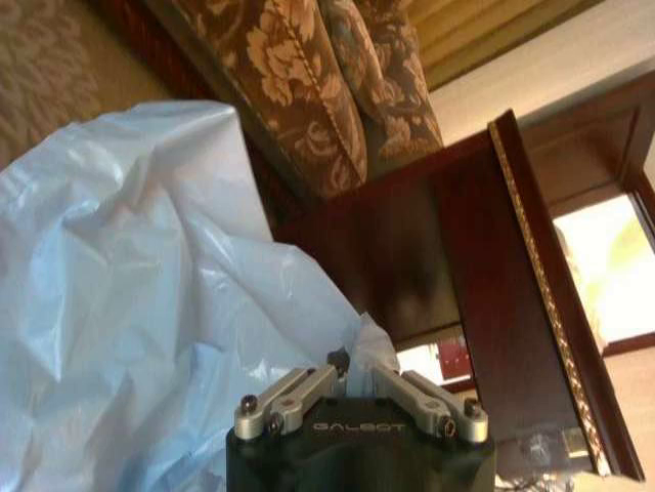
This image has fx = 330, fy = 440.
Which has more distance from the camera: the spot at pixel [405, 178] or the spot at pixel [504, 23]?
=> The spot at pixel [504, 23]
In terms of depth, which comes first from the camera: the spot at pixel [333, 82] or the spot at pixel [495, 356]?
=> The spot at pixel [495, 356]
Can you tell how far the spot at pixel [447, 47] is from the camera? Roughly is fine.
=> Roughly 284 cm
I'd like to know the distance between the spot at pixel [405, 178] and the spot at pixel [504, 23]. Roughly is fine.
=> Roughly 267 cm
